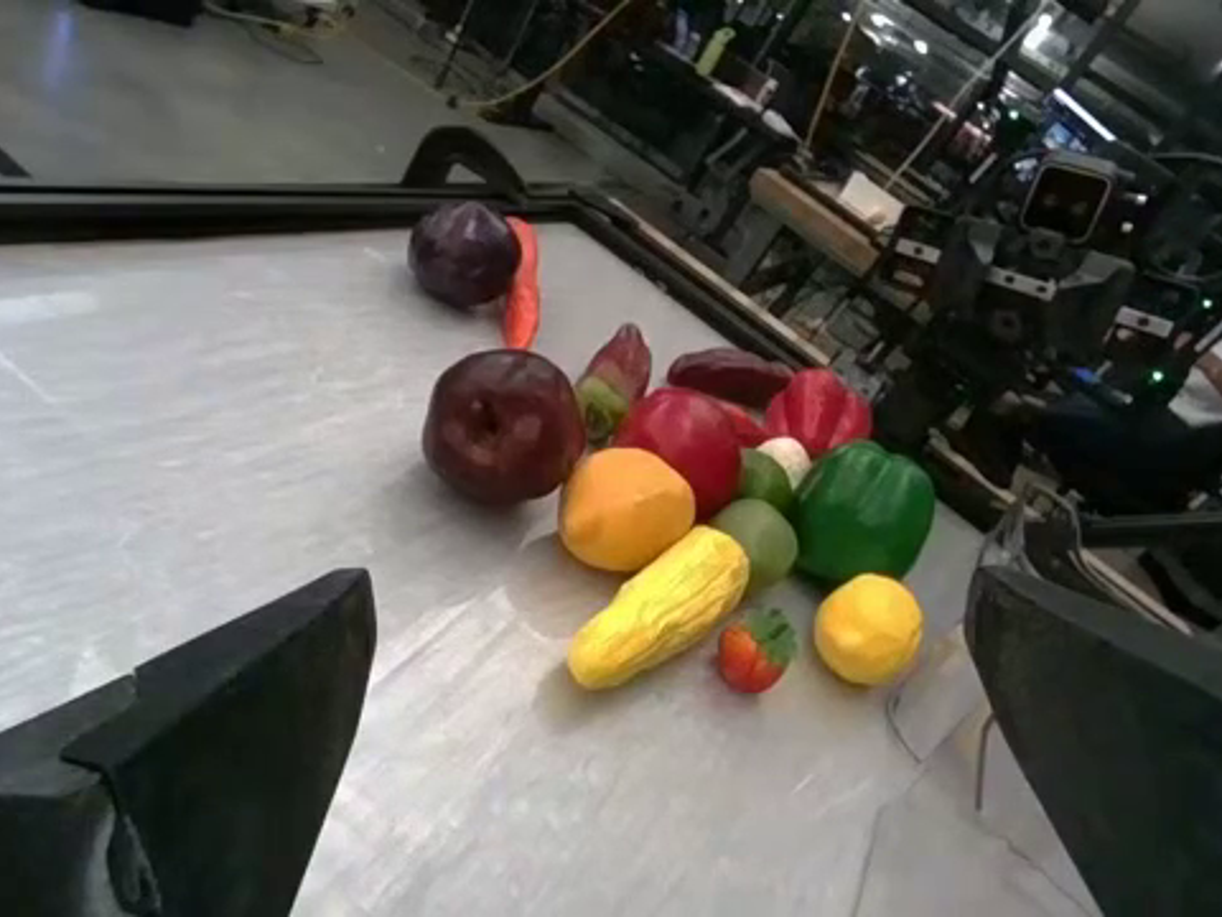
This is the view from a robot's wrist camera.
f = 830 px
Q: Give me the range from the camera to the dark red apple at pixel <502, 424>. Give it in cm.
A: 33.7 cm
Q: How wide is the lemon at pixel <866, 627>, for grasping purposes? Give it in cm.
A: 5.5 cm
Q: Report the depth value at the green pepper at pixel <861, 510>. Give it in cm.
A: 43.5 cm
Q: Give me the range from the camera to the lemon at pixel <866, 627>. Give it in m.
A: 0.389 m
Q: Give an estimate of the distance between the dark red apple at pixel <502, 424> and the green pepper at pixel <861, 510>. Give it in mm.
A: 208 mm
